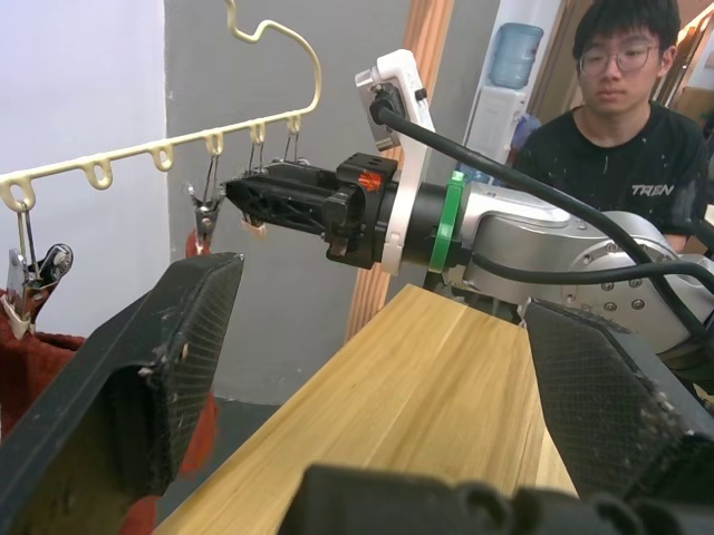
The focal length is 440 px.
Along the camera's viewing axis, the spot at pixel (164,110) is 99.1 cm out.
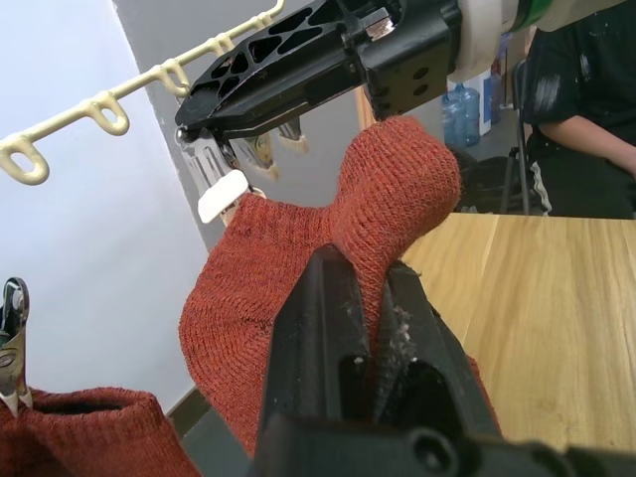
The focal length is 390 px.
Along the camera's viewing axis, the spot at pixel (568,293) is 38.6 cm out.
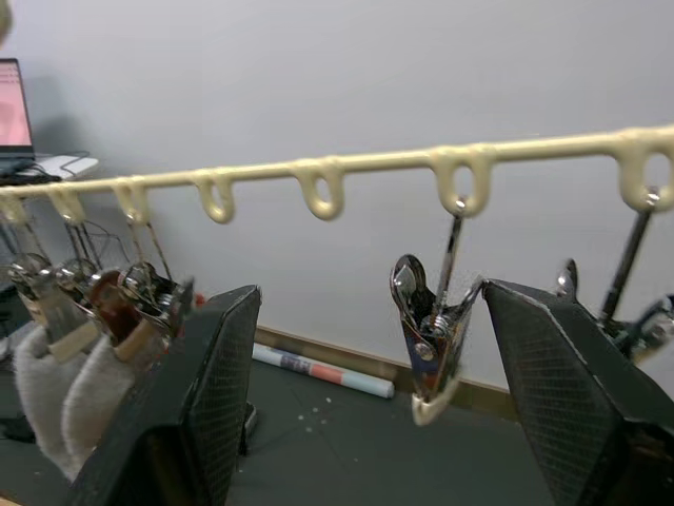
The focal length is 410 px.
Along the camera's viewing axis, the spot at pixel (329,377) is 113.6 cm out.
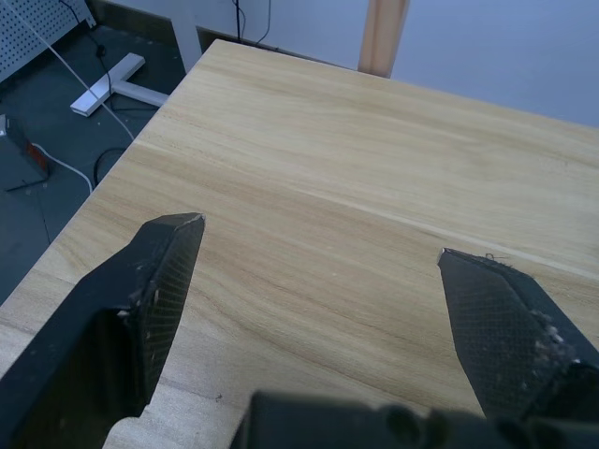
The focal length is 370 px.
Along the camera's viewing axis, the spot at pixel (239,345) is 15.7 cm out.
